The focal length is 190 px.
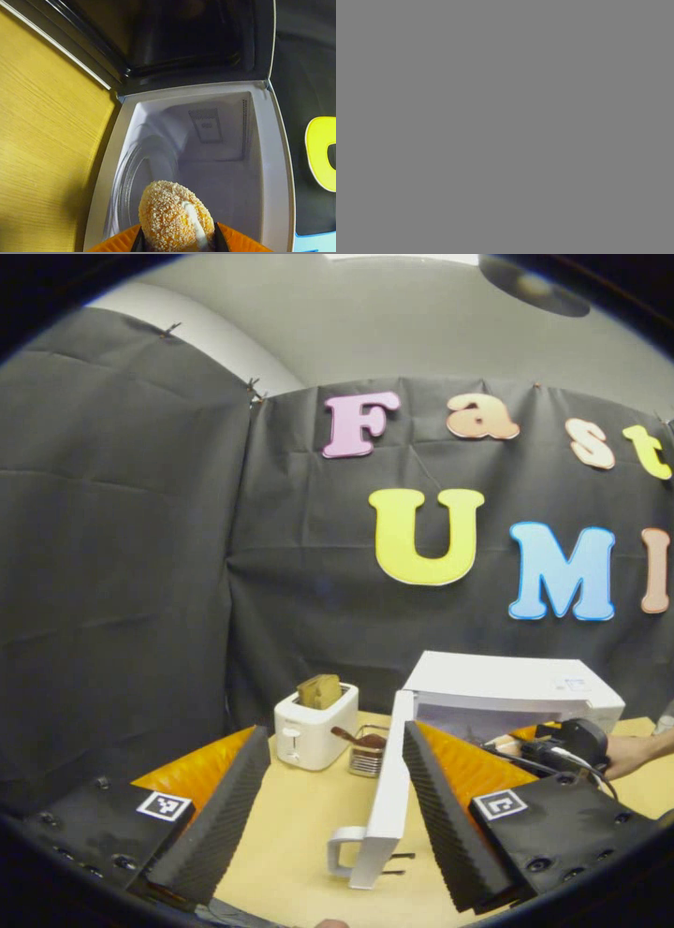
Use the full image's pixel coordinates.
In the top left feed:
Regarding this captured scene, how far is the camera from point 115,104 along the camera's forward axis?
28.6 centimetres

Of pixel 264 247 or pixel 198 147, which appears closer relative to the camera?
pixel 264 247

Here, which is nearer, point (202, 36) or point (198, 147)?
point (202, 36)

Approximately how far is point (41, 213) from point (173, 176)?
0.840 ft

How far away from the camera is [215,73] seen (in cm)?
22.0

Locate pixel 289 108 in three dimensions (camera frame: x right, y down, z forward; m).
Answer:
(0.412, -0.083, 0.525)

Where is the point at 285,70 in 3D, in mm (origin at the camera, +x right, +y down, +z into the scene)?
(448, -269, 582)

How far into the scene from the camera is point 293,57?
579 mm

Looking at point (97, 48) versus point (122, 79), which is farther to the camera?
point (122, 79)

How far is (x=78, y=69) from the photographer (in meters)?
0.217

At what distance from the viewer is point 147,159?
26.7 centimetres

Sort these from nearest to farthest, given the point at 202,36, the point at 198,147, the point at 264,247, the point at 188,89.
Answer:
the point at 264,247
the point at 202,36
the point at 188,89
the point at 198,147

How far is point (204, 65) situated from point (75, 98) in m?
0.168

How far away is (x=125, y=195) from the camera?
210 millimetres

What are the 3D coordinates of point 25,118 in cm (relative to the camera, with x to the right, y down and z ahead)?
(-14.5, -1.5, 14.5)

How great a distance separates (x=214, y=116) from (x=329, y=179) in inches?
17.44

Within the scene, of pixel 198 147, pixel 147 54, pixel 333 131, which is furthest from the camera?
pixel 333 131

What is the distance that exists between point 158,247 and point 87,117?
0.198 m

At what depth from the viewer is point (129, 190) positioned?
21.8cm

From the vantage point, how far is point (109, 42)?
0.194 metres

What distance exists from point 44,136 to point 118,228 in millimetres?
147

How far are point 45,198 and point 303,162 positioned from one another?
23.65 inches

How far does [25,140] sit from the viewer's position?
14.3 cm
